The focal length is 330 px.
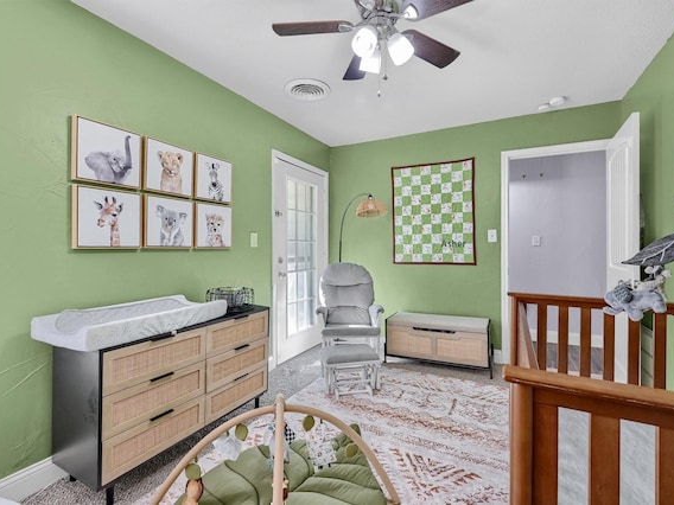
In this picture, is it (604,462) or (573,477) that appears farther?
(573,477)

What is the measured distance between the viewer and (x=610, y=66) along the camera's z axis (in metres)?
2.30

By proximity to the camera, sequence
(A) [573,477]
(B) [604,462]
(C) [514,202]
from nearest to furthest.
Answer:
(B) [604,462] < (A) [573,477] < (C) [514,202]

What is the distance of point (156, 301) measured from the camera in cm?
213

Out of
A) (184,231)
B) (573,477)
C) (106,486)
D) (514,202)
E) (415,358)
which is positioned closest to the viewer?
(573,477)

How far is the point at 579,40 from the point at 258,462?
289 centimetres

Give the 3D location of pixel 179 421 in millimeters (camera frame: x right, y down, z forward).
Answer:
(-835, 902, 1783)

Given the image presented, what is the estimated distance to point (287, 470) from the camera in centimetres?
118

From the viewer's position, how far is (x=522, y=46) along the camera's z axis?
2084mm

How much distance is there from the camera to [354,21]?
1901 millimetres

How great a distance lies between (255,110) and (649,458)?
10.9ft

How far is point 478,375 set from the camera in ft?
9.73

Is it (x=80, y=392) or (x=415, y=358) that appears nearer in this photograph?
(x=80, y=392)

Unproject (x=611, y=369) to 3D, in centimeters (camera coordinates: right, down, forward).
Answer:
(144, 61, 167)

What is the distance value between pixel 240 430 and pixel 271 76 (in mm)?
2403

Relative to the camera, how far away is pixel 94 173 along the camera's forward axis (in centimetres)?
183

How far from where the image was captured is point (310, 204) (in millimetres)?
3860

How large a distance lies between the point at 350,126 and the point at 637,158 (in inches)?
95.5

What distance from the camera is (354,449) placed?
115cm

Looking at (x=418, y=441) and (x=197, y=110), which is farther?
(x=197, y=110)

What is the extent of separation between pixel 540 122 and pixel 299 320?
124 inches

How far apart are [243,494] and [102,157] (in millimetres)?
1830

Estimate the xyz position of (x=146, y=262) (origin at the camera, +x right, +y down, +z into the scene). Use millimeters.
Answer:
(-1198, 63, 2117)
